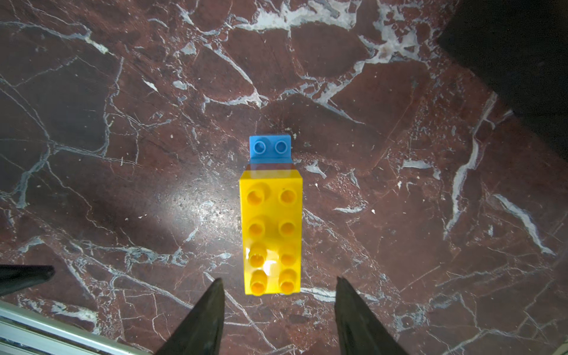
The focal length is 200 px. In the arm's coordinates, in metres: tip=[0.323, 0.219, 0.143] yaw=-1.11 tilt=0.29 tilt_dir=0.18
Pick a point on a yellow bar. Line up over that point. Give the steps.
Yellow bar: at (272, 234)
Spot straight below the gripper: (278, 270)
Offset right in the image ≈ -0.003 m
Offset up in the image ≈ 0.019 m
Image right, in the arm's axes = (cos(yaw), sin(yaw)) = (cos(-1.11), sin(-1.11)) = (0.445, -0.896)
Image up, in the arm's axes = (-sin(yaw), cos(yaw)) = (0.896, 0.445)
Move = offset right × image right + offset up × image up = -0.003 × (0.445, -0.896) + 0.019 × (0.896, 0.445) = (0.016, 0.011) m
Goal = tip + move = (0.323, 0.219) + (0.016, 0.011) = (0.339, 0.230) m
Distance to move = √(0.016² + 0.011²) = 0.019 m
Lined up to begin with (within 0.02 m)? 0.019 < 0.02, so yes
